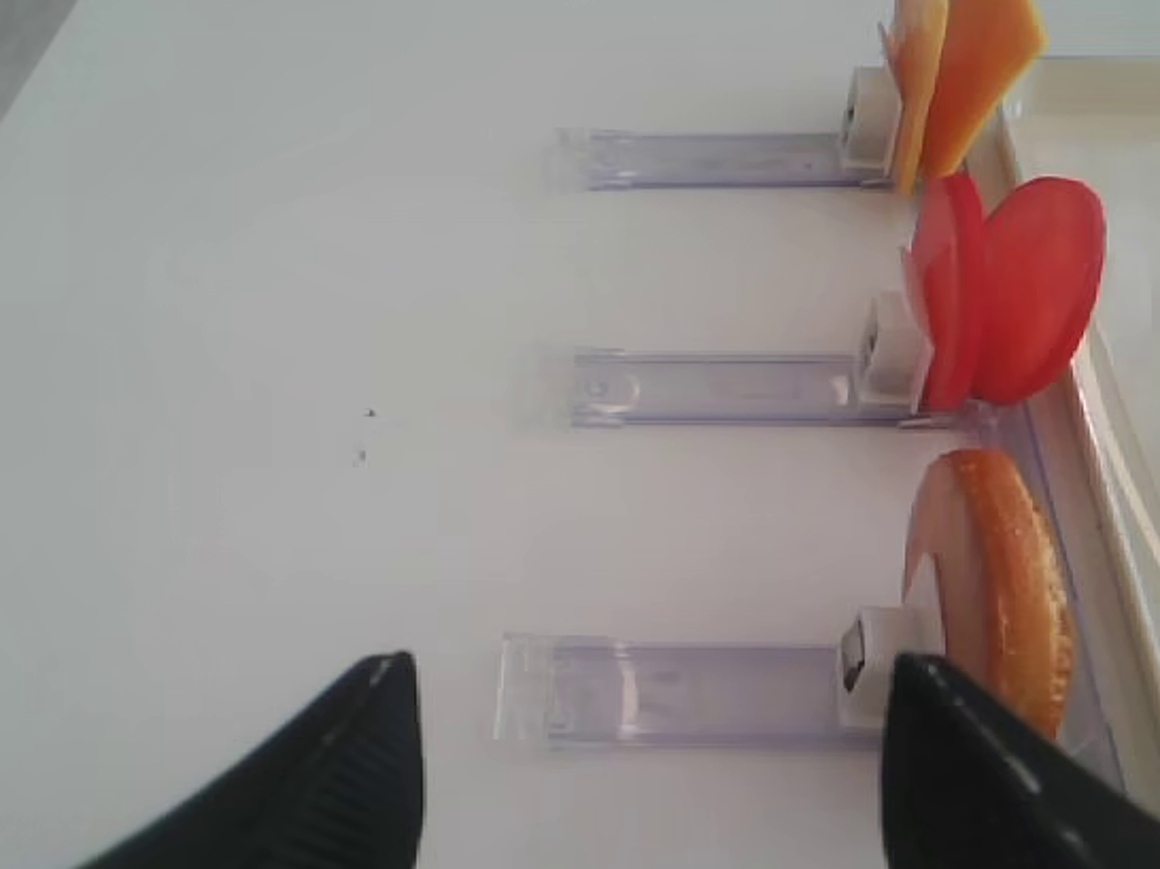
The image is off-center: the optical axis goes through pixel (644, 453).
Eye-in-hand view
How is the red tomato slice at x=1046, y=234 positioned relative to the camera? Give its x, y, z in cm, where the axes are x right, y down, z forward.
=> (13.3, -7.3, 34.7)
Measured from the camera, what are the coordinates of the cheese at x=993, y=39 along x right, y down, z forward? Please use cm.
=> (13.5, -16.1, 40.6)
